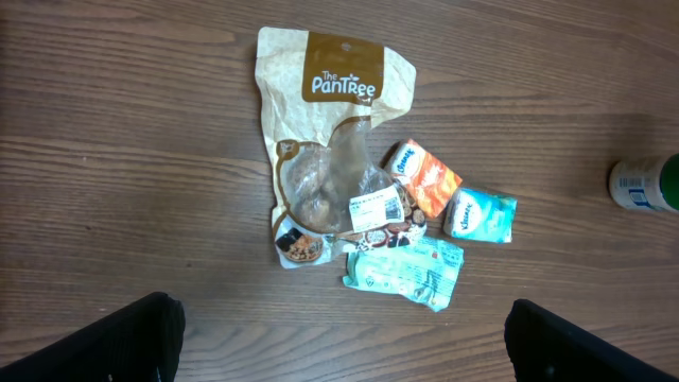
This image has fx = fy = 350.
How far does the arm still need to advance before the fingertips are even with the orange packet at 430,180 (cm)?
Roughly 24.9 cm
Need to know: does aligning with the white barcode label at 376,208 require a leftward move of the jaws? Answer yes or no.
No
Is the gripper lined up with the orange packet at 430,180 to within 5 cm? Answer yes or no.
No
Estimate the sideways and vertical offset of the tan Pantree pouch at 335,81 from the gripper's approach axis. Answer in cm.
Left: 0.4 cm; up: 2.9 cm
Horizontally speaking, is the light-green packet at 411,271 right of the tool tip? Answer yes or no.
Yes
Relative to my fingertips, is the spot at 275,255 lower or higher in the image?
Higher
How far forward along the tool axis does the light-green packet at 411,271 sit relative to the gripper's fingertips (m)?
Roughly 0.204 m
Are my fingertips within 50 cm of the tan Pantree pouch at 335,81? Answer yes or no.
Yes
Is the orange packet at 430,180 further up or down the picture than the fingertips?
Up
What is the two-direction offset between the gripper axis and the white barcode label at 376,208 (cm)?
Right: 3.2 cm; down: 7.7 cm
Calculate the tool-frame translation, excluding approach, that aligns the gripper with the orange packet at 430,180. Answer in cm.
Right: 9.1 cm; down: 7.2 cm
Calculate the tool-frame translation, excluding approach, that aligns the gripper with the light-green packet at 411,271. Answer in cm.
Right: 7.1 cm; down: 15.1 cm
